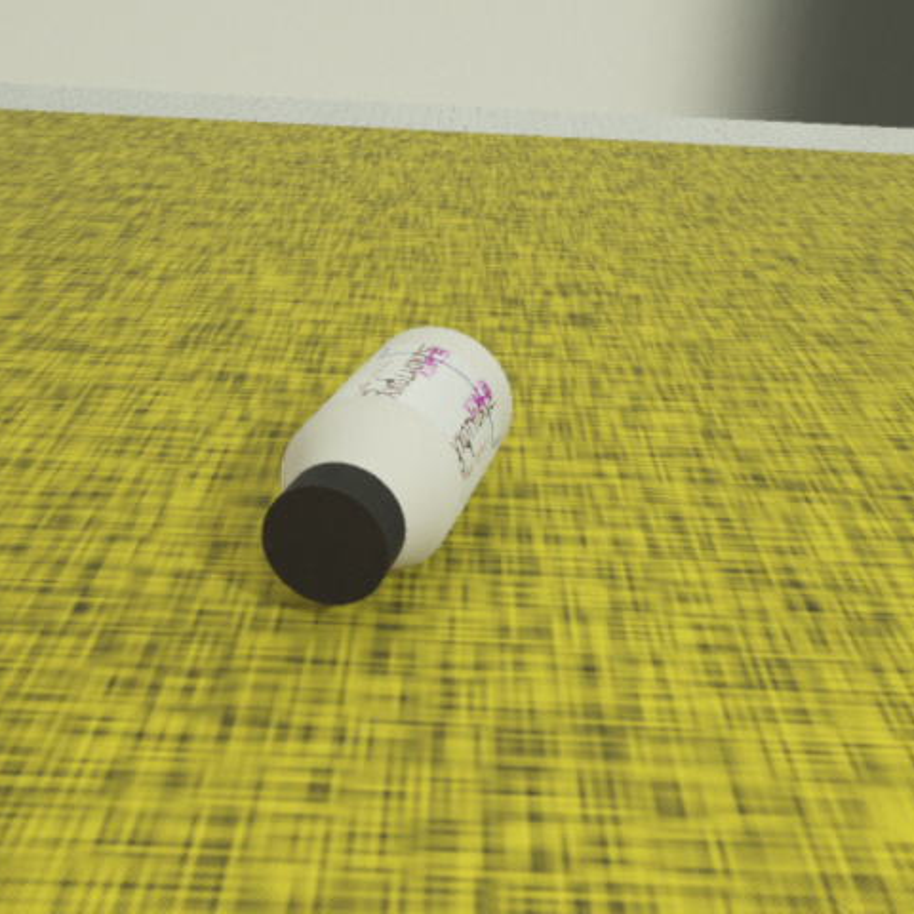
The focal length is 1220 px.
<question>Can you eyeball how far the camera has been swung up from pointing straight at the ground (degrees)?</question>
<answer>65°</answer>
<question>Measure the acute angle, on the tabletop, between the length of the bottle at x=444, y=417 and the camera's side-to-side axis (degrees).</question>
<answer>75°</answer>
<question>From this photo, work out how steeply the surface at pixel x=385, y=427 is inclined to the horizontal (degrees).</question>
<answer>31°</answer>
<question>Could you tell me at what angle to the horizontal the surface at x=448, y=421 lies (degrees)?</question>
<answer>47°</answer>
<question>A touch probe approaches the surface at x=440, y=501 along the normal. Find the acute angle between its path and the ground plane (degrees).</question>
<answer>8°</answer>
